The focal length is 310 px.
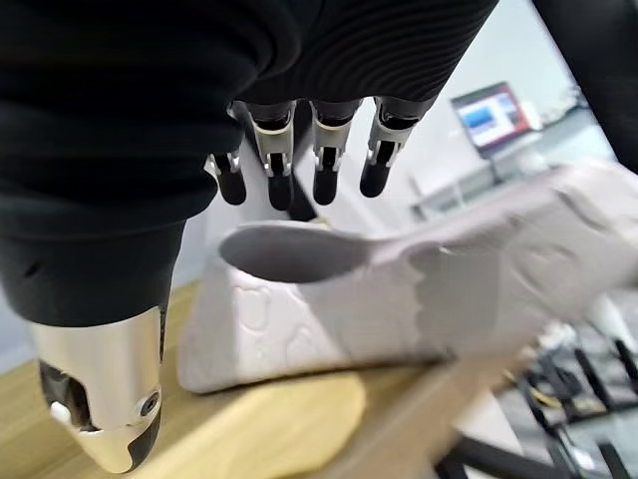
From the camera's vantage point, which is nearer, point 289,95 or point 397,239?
point 289,95

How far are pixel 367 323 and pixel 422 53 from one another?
99 mm

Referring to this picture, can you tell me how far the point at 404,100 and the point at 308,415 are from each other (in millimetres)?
122

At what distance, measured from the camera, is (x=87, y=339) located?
6.4 centimetres

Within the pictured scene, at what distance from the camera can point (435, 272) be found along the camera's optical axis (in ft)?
0.419

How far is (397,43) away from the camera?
2.67 inches

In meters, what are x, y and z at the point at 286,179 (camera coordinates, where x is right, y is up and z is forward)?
(-0.009, 0.039, 0.164)

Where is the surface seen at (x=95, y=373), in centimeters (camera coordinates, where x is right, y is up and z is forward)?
(-4.6, -2.6, 6.9)

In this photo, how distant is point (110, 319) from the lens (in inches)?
2.52

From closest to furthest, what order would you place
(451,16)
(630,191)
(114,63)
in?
(114,63) → (451,16) → (630,191)

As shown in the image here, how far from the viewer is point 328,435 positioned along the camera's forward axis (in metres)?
0.122

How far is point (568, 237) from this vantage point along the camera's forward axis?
11.1cm

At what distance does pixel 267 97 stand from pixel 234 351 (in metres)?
0.112

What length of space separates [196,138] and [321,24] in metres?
0.034

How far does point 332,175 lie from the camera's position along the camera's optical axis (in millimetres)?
162

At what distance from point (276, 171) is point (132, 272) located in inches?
4.30

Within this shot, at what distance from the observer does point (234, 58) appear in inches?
1.91

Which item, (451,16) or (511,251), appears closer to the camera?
(451,16)

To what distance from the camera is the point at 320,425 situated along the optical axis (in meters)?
0.126

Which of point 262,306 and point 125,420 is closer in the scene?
point 125,420

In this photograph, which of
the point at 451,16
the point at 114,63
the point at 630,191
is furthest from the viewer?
the point at 630,191

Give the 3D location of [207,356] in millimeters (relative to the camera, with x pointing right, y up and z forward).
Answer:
(-47, -50, 153)
